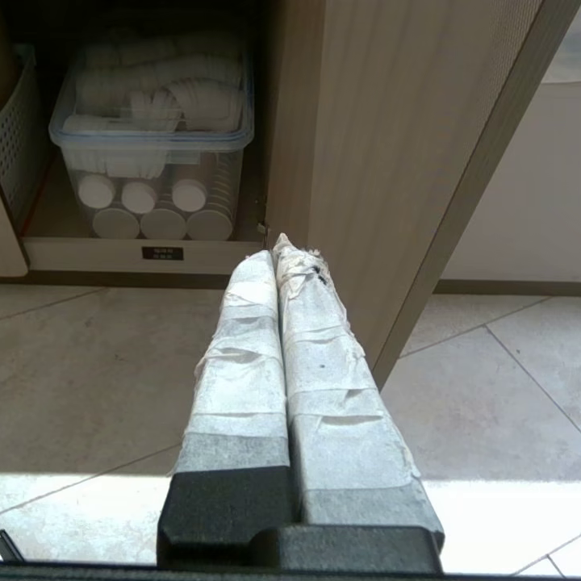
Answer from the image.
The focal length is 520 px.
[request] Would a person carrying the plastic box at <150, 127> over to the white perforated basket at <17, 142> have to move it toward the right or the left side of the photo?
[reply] left
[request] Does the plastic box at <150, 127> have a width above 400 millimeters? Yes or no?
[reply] No.
